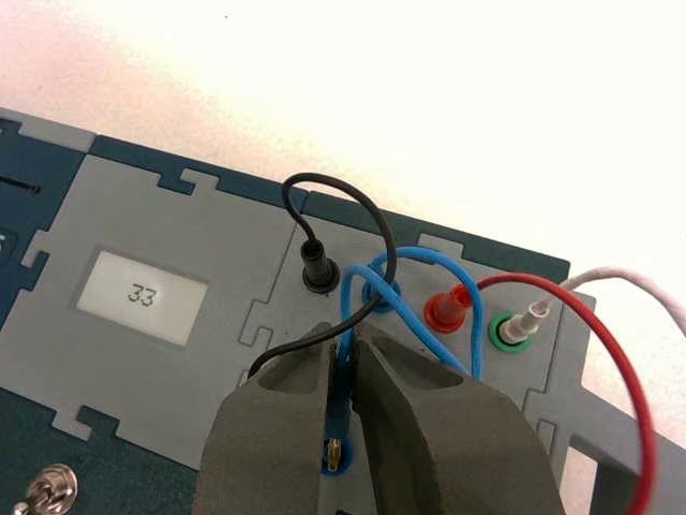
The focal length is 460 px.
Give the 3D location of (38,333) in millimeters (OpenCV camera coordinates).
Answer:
(-121, 30, 173)

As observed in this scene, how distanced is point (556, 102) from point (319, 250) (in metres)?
0.219

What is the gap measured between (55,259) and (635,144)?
313mm

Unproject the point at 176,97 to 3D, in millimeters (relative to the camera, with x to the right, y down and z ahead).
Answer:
(-114, -109, 303)

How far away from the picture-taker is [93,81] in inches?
12.26

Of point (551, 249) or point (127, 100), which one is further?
point (127, 100)

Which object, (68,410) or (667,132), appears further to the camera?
(667,132)

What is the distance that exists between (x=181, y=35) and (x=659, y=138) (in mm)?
317

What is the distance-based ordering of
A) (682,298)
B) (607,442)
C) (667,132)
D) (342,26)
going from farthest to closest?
(342,26) → (667,132) → (682,298) → (607,442)

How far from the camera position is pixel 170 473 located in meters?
0.157

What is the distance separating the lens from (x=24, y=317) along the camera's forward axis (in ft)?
0.573

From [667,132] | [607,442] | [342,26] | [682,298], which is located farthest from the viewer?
[342,26]

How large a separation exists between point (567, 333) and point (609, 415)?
0.029 m

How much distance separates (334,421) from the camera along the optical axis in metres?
0.146

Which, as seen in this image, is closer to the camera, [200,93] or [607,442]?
[607,442]

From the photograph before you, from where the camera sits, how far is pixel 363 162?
283mm

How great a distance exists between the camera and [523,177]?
274mm

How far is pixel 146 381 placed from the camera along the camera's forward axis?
0.545 feet

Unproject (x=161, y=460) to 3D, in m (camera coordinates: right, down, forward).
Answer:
(-0.065, 0.072, 0.158)

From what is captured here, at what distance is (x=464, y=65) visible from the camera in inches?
11.72

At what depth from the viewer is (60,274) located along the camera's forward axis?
17.9 cm

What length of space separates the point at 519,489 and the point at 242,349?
0.115 metres

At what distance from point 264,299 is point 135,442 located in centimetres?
6.9
